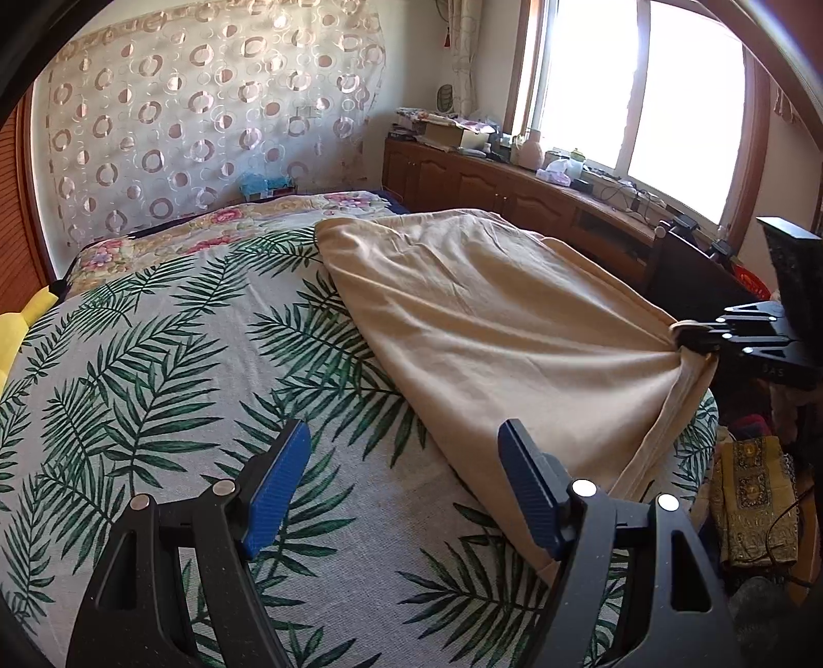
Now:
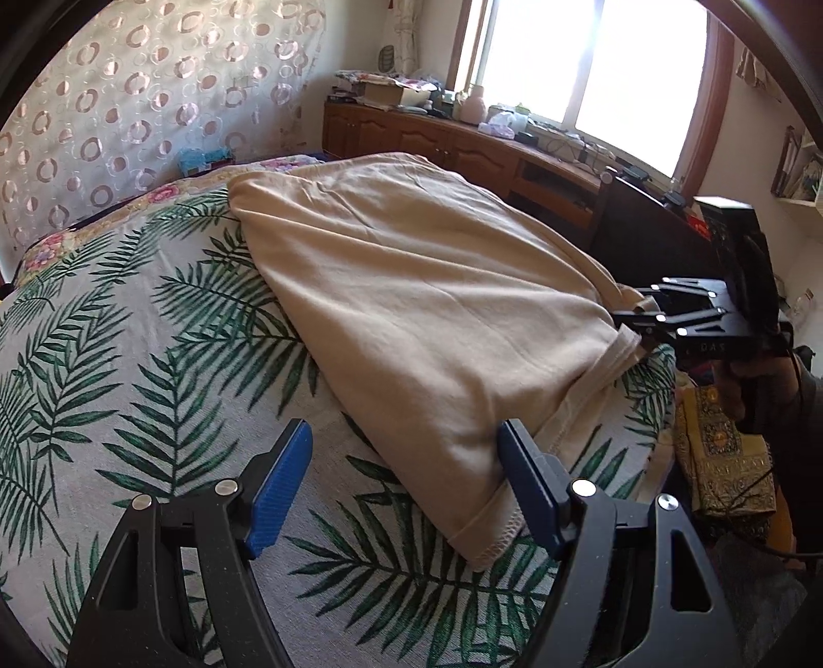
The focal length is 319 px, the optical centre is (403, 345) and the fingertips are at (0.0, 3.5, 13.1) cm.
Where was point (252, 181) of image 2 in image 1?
[342, 228]
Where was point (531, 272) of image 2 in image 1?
[603, 335]
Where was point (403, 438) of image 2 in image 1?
[491, 484]
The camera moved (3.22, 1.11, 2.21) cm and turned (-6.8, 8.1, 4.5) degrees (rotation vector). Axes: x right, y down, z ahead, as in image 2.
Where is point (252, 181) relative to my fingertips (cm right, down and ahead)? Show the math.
Same point in image 1: (342, 228)
Lens distortion: too large to triangulate
Depth ≈ 24.4 cm
Right of the camera ≈ -14.1 cm
Down from the camera ≈ -15.2 cm
Offset = (right, down, depth) - fingertips = (-14.1, -15.2, 24.4) - (0.0, 3.5, 13.1) = (-14.1, -18.7, 11.3) cm
Between the fingers? no
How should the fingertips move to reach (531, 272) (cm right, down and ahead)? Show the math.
Same point in image 1: (603, 335)
Lens distortion: too large to triangulate
Depth ≈ 22.2 cm
Right of the camera ≈ 9.6 cm
Down from the camera ≈ -5.5 cm
Offset = (right, down, depth) - fingertips = (9.6, -5.5, 22.2) - (0.0, 3.5, 13.1) = (9.6, -9.0, 9.1) cm
Between the fingers? no
